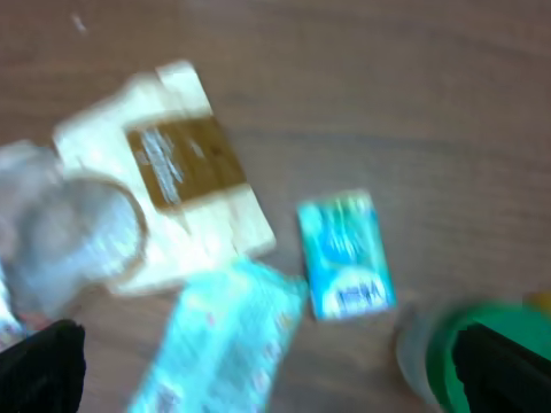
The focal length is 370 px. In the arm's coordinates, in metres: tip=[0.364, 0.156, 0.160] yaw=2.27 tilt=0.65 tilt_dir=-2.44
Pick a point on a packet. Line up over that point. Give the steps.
Packet: pixel (350, 285)
Spot straight below the gripper: (281, 311)
Error right in the picture ≈ 0.043 m
Error up in the picture ≈ 0.017 m
Picture right, in the arm's axes = (cos(yaw), sin(yaw)) = (cos(2.27), sin(2.27)) = (-0.644, 0.765)
Picture up, in the arm's axes = (-sin(yaw), cos(yaw)) = (-0.765, -0.644)
Move = error right × picture right + error up × picture up = 0.043 × (-0.644, 0.765) + 0.017 × (-0.765, -0.644) = (-0.041, 0.022) m
Goal = tip + move = (0.364, 0.156) + (-0.041, 0.022) = (0.323, 0.178) m
Distance to move = √((-0.041)² + 0.022²) = 0.047 m
Lined up to begin with (within 0.02 m)? 0.047 ≥ 0.02, so no
